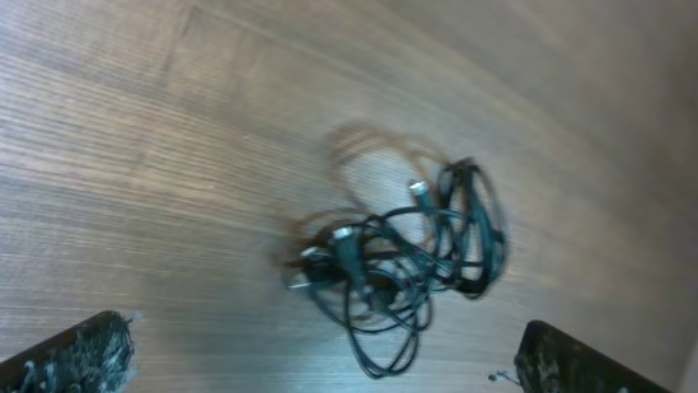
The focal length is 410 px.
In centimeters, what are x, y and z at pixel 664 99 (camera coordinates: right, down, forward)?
(36.4, -11.2, 48.9)

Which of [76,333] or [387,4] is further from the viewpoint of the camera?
[387,4]

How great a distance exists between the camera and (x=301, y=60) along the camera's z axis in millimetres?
232

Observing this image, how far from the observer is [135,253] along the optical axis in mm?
205

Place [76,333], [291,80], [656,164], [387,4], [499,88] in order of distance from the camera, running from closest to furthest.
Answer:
[76,333]
[291,80]
[387,4]
[499,88]
[656,164]

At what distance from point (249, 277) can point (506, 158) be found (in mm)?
234

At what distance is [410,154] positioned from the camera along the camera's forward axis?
292mm

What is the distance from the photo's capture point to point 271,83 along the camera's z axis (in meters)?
0.225

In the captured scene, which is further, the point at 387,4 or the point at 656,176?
the point at 656,176

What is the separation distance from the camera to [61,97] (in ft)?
0.569

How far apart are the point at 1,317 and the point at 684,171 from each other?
2.370 feet

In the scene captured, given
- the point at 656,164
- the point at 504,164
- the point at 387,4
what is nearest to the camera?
the point at 387,4

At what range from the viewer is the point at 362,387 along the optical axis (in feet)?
1.038

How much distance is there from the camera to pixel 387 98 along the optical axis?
271mm

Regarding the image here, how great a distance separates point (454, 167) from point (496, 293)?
0.140 metres

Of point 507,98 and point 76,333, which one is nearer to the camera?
point 76,333

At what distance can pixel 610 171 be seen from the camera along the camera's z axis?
1.495 feet

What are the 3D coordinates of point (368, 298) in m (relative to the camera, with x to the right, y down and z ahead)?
(0.012, 0.066, 0.269)

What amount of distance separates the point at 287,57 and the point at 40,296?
17.2 cm

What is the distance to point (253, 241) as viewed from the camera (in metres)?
0.239

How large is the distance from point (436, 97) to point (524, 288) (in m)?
0.225

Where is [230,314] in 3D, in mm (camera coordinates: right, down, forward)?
(-70, 70, 242)

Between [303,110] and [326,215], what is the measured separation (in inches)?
2.69
